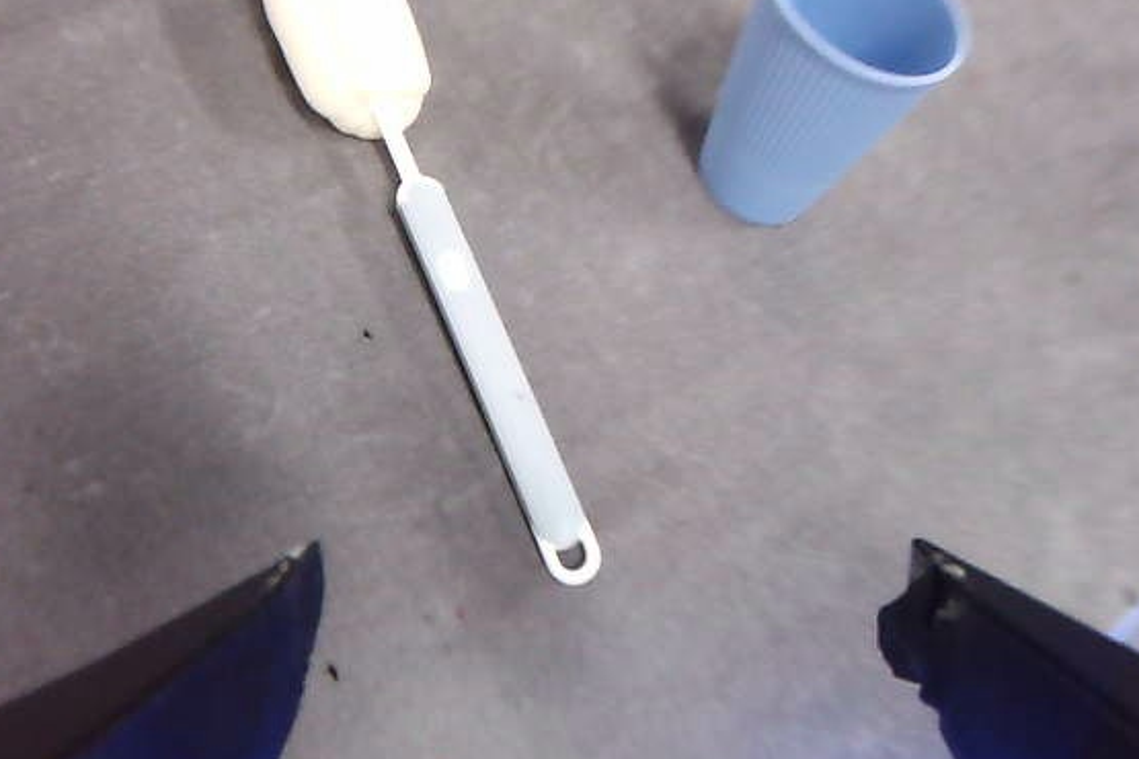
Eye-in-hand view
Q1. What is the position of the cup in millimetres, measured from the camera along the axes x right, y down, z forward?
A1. [102, -152, 396]

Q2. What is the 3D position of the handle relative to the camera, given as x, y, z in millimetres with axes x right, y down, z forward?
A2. [-47, -12, 340]

